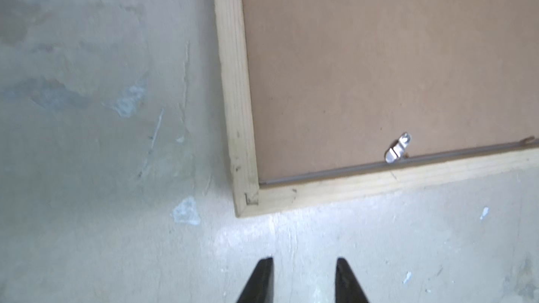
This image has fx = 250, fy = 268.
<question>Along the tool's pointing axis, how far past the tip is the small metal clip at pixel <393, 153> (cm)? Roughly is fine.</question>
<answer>9 cm forward.</answer>
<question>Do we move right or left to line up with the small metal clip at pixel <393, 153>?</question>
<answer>Should be right.</answer>
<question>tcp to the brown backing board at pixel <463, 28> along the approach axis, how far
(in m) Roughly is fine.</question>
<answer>Still 0.13 m.</answer>
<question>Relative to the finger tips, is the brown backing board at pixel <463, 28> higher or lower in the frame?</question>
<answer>The brown backing board at pixel <463, 28> is higher in the frame.</answer>
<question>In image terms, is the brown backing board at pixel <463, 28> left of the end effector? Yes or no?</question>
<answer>No</answer>
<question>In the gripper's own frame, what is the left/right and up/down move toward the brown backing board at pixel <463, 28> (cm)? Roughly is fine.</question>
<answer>It's 12 cm right and 7 cm up in the gripper's frame.</answer>
